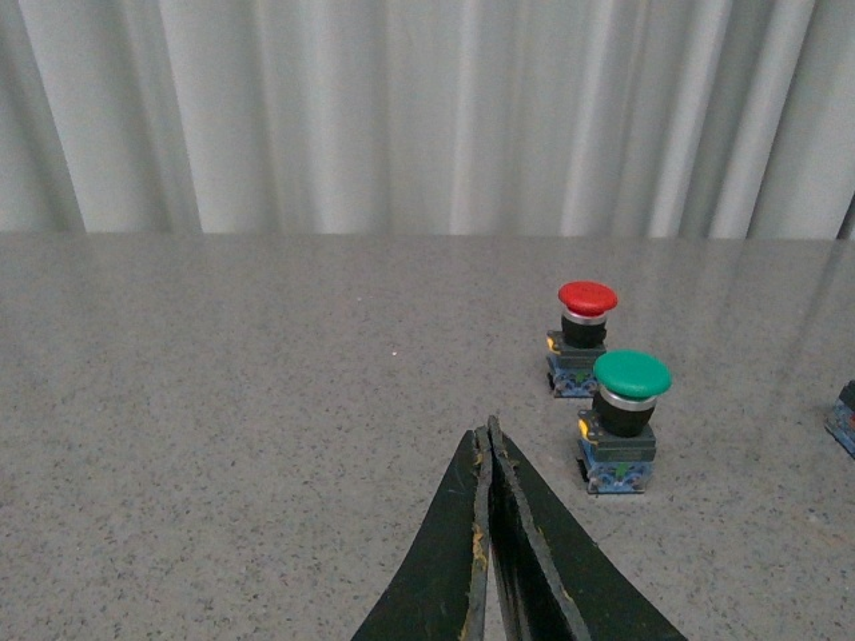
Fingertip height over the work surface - 16 cm.
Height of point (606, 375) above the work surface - 7 cm.
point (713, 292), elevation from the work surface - 0 cm.
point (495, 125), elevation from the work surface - 13 cm.
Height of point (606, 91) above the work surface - 17 cm.
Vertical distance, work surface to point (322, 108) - 15 cm.
